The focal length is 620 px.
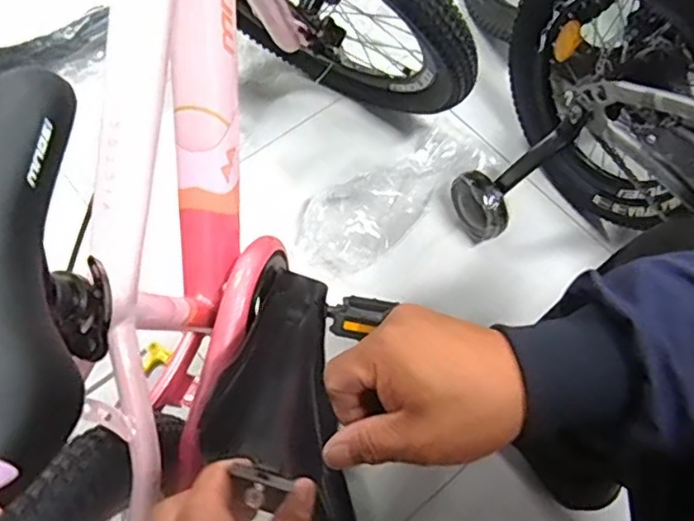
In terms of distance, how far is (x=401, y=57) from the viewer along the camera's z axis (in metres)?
0.880

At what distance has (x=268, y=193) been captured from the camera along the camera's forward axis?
100.4 centimetres

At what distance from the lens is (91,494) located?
0.416 meters

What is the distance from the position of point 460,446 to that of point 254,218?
2.368 feet

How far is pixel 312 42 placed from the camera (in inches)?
31.53

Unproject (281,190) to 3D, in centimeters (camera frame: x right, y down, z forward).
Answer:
(-10.6, -11.3, 100.1)

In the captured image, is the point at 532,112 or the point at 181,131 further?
the point at 532,112

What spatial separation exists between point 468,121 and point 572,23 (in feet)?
0.770

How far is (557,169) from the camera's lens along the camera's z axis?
3.240 feet

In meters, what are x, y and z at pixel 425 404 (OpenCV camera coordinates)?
(0.041, 0.075, 0.322)

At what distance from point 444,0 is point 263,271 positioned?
35.5 cm

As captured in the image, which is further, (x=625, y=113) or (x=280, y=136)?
(x=280, y=136)

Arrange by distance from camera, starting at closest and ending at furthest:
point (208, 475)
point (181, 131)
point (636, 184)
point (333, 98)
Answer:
point (208, 475), point (181, 131), point (636, 184), point (333, 98)

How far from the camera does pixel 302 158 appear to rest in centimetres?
101.7

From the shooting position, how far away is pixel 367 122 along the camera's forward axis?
1041mm

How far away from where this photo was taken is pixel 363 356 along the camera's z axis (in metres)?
0.343

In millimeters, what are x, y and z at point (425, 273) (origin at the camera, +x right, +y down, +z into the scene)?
(120, 20, 952)

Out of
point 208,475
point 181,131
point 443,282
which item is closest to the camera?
point 208,475

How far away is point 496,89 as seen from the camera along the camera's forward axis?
1.084m

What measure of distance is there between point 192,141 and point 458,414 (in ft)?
1.142

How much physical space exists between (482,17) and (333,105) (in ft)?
1.087

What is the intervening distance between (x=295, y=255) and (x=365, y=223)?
12.1 cm

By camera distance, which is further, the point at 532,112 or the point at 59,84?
the point at 532,112
